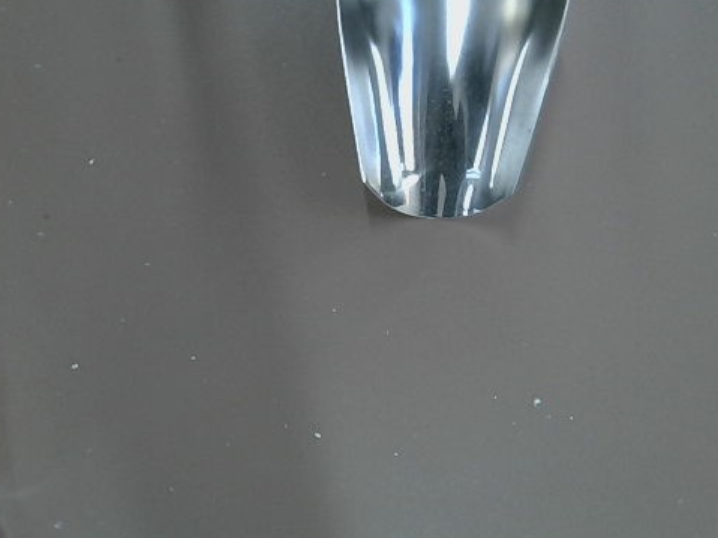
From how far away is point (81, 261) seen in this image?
329mm

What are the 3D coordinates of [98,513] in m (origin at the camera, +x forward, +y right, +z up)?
(0.328, -0.122, -0.115)

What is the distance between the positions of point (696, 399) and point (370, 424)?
152 millimetres

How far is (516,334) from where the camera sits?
1.058 ft

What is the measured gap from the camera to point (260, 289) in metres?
0.326

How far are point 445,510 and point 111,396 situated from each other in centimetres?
16.5

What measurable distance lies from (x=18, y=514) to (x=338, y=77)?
10.04 inches

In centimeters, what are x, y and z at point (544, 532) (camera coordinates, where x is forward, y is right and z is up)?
(32.2, 8.7, -12.3)

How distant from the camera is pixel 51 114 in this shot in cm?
32.9

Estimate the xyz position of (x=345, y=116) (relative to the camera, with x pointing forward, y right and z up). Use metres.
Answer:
(0.326, -0.006, 0.072)

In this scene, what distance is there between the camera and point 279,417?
32.6cm

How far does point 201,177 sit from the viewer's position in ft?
1.073

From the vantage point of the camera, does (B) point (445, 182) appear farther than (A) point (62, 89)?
No

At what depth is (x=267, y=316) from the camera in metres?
0.326

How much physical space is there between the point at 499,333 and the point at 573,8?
0.156 metres

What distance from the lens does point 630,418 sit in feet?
1.053

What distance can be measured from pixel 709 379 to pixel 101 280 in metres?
0.288

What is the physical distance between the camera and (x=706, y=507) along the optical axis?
32.0cm
